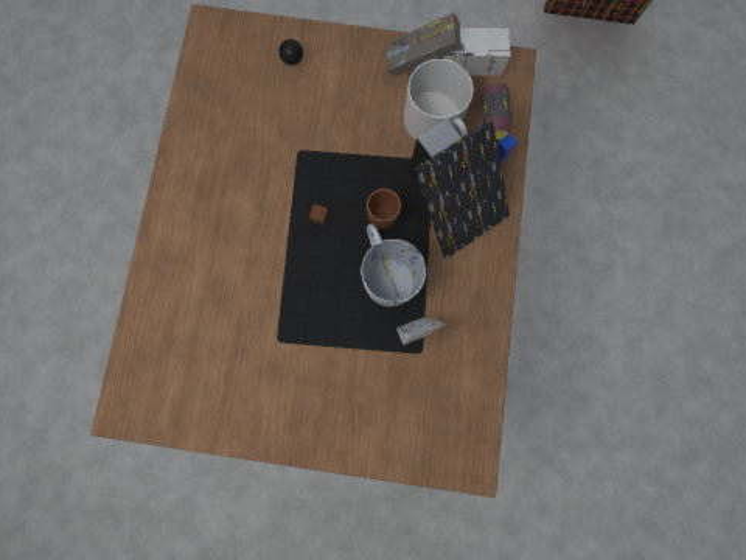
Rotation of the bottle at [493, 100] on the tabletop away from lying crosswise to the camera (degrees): 88
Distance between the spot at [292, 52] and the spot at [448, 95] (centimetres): 26.0
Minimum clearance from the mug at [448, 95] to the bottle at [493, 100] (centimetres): 3.1
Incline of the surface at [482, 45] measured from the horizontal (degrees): 0
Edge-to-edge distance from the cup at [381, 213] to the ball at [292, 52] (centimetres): 27.0
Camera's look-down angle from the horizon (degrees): 79
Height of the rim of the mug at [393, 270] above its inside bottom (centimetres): 9.0
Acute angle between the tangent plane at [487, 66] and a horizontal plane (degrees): 90
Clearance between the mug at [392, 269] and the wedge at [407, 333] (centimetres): 3.1
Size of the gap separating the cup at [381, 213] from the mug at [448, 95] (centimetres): 11.8
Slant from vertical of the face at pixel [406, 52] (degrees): 53
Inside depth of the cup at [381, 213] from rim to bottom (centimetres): 6.1
